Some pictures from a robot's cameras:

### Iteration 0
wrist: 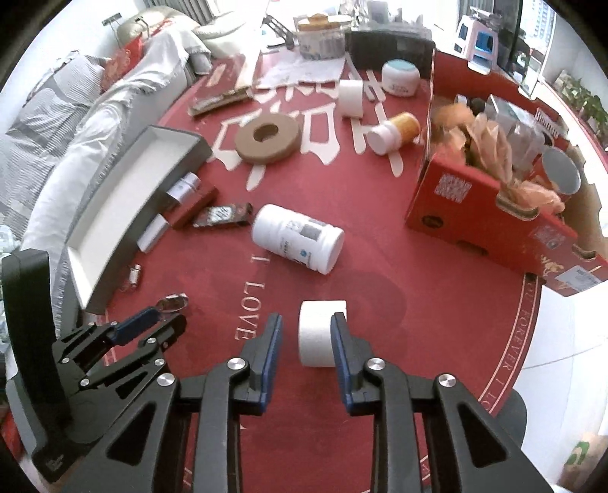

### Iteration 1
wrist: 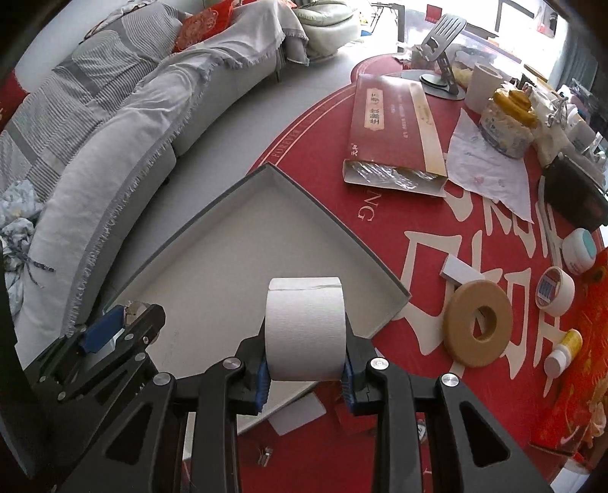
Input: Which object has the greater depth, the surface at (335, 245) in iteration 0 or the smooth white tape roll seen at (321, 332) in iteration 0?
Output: The surface at (335, 245) in iteration 0 lies farther out.
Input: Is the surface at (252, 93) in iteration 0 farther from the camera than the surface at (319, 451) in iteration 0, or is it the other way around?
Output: The more distant is the surface at (252, 93) in iteration 0.
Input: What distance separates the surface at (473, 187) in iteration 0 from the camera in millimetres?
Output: I'd say 120 mm.
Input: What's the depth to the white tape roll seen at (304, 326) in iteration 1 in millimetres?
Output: Depth: 86 mm.
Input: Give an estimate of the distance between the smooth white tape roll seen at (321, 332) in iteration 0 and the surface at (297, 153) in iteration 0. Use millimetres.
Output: Best guess: 210 mm.
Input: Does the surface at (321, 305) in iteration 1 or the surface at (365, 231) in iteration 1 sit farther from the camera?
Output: The surface at (365, 231) in iteration 1.
